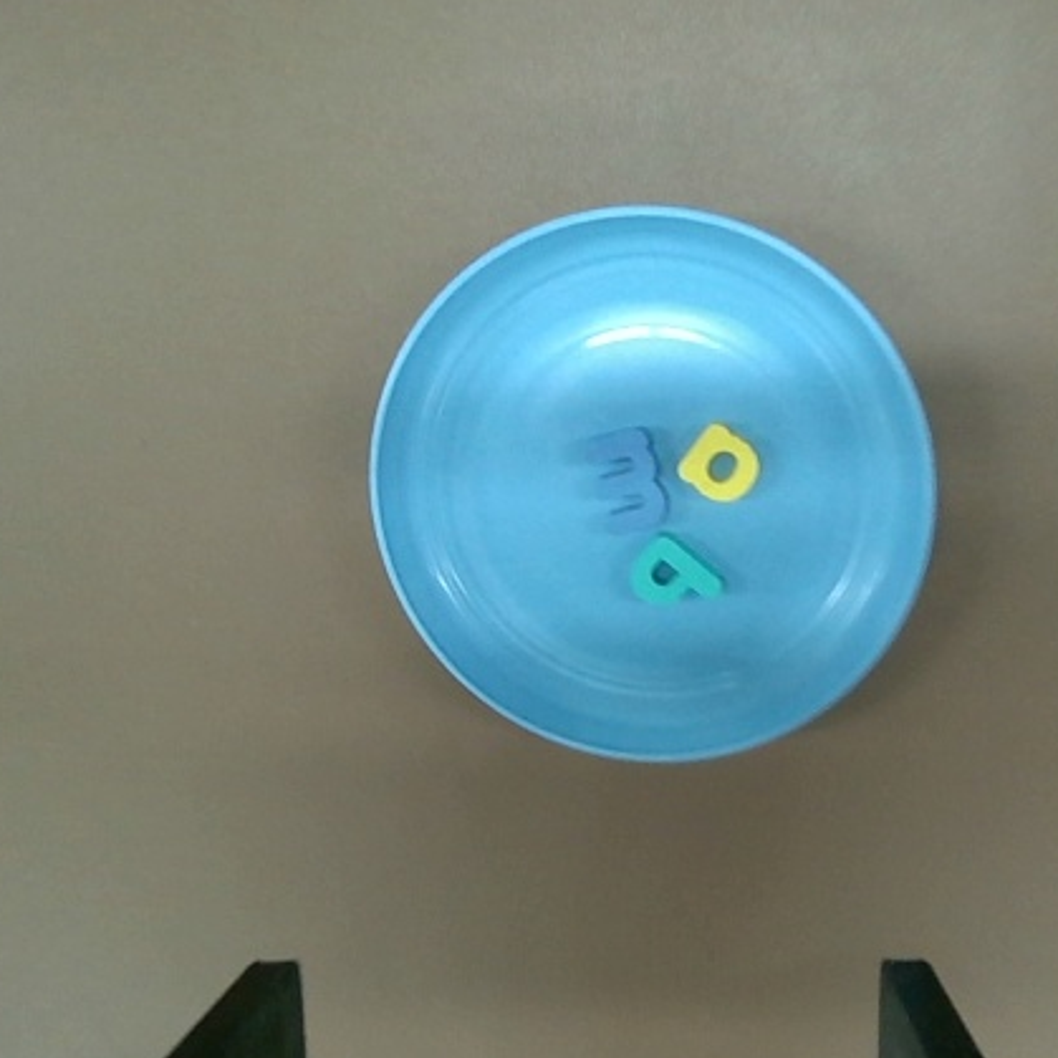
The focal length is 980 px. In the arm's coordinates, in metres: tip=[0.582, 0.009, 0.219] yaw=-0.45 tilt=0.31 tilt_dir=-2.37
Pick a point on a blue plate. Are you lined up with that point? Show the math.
Blue plate: pixel (523, 349)
Spot straight below the gripper: (690, 568)
Offset right in the image ≈ -0.058 m
Offset up in the image ≈ 0.077 m
Image right, in the arm's axes = (cos(yaw), sin(yaw)) = (cos(-0.45), sin(-0.45)) = (0.900, -0.435)
Image up, in the arm's axes = (-sin(yaw), cos(yaw)) = (0.435, 0.900)
Move = offset right * image right + offset up * image up = -0.058 * (0.900, -0.435) + 0.077 * (0.435, 0.900) = (-0.019, 0.095) m
New position = tip + move = (0.582, 0.009) + (-0.019, 0.095) = (0.563, 0.104) m
Distance to move = sqrt((-0.019)^2 + 0.095^2) = 0.097 m
Lined up (within 0.02 m)? 0.097 >= 0.02, so no
